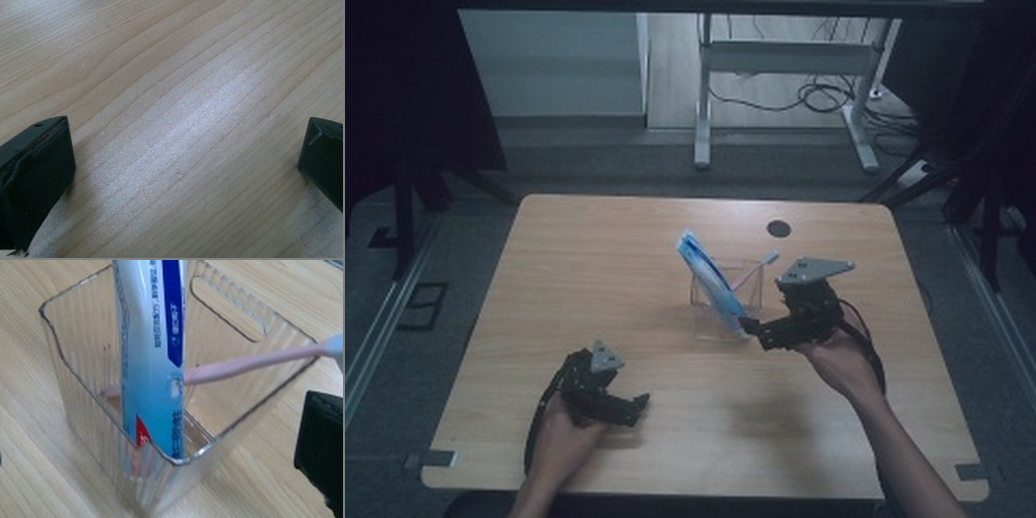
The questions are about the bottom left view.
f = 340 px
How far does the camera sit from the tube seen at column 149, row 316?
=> 175mm.
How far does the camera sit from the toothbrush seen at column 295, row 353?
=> 176mm.
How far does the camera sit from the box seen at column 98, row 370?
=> 243mm.
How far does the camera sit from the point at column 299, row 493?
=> 252mm.
